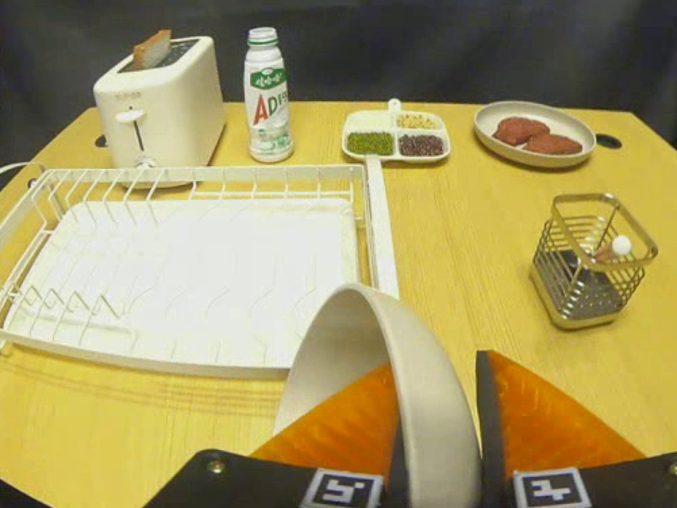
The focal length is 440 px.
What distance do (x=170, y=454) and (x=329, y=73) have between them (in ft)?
2.703

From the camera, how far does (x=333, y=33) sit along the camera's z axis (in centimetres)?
78.5

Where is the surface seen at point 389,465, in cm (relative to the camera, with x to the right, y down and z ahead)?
(0.8, 5.5, 8.9)

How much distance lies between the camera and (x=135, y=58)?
0.475 metres

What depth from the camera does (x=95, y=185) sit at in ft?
1.768

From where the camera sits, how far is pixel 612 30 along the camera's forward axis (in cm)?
76.0

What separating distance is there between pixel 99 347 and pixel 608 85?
1.152 m

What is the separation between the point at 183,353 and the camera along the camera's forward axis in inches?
13.56

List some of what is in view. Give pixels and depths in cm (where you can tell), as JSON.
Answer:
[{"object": "bottle", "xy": [268, 95], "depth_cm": 51.4}, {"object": "wire basket", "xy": [592, 260]}, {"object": "oval dish", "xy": [535, 134], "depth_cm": 60.5}, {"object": "toaster", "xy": [160, 103], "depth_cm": 45.7}, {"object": "divided dish", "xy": [395, 135], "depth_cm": 63.0}, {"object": "dish rack", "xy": [164, 261], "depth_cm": 43.5}]

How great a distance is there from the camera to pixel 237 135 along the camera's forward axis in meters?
0.652

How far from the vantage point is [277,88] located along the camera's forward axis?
0.516m

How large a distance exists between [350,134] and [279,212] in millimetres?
230

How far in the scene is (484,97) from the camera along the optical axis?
0.893m

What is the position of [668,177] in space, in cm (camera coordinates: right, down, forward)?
(49.0, -11.8, 52.2)

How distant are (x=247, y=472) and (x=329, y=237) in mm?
380

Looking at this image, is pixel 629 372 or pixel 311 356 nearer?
pixel 311 356

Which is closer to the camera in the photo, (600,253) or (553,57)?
(600,253)

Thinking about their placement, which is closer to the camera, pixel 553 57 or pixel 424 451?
pixel 424 451
